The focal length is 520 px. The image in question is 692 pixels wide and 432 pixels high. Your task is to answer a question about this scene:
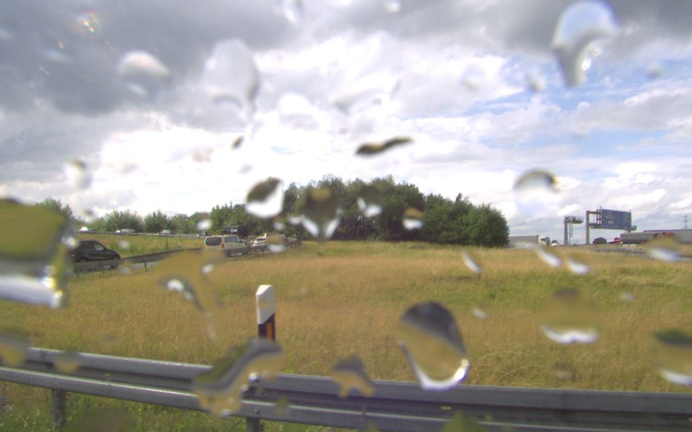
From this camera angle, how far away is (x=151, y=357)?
8048 mm

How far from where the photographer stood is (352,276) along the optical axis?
91.3 ft

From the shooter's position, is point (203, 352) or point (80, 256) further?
point (80, 256)

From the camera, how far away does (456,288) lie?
25.0m

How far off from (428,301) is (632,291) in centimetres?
958

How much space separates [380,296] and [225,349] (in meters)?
14.8

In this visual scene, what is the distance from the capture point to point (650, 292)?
75.6 feet

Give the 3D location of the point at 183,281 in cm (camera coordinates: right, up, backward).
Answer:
(-744, -288, -2320)

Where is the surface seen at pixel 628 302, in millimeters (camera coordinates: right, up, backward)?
(11323, -3373, -20973)

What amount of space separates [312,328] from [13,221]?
19503mm

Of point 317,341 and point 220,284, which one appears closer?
point 317,341

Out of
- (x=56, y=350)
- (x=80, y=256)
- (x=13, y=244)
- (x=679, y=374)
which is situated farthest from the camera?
(x=80, y=256)

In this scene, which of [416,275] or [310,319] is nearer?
[310,319]

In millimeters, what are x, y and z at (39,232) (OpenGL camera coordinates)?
(-15265, -758, -25163)

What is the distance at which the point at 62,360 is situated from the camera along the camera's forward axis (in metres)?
7.58

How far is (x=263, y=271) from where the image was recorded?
30371 mm

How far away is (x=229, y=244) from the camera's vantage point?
44240mm

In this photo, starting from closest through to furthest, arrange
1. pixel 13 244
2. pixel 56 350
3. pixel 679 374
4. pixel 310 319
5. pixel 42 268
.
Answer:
pixel 679 374
pixel 56 350
pixel 310 319
pixel 42 268
pixel 13 244

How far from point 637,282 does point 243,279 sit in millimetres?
19112

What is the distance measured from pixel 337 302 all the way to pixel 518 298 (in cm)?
757

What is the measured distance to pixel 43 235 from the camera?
2547 centimetres

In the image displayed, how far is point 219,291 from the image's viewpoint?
70.0 ft

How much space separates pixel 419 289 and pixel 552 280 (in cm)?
636
